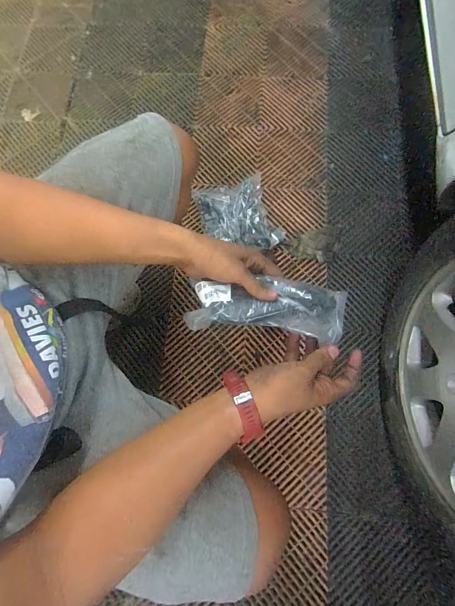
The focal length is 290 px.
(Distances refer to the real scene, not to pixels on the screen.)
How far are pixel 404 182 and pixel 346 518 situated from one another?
85.9 centimetres

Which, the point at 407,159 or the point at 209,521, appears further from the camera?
the point at 407,159

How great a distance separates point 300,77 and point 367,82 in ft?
0.684

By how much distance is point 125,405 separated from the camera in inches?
15.79

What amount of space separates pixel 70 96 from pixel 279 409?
44.37 inches

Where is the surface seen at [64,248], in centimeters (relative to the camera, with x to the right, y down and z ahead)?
(-18.0, -6.0, 32.3)

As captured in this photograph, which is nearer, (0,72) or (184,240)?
(184,240)

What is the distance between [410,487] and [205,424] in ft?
1.804

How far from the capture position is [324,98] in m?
0.905

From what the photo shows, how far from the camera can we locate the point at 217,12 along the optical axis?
3.255ft

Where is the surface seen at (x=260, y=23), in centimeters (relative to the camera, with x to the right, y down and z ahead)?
(10.9, -93.8, 97.7)

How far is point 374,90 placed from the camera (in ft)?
2.970

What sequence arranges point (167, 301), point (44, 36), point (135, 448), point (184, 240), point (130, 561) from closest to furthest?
point (130, 561)
point (135, 448)
point (184, 240)
point (167, 301)
point (44, 36)

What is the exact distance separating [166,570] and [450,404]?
0.484 m

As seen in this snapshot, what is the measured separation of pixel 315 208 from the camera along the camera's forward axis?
2.707 ft

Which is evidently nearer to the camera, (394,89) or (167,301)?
(167,301)

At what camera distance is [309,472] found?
2.146ft

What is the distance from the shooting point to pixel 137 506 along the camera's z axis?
0.270 m

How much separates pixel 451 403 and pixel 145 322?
64.9 centimetres

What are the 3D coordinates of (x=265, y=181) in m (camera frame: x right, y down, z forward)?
(0.110, -0.358, 0.856)

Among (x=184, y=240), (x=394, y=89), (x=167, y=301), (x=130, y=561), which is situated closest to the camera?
(x=130, y=561)

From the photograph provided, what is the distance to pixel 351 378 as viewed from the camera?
1.236 ft

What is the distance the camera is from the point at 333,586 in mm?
586
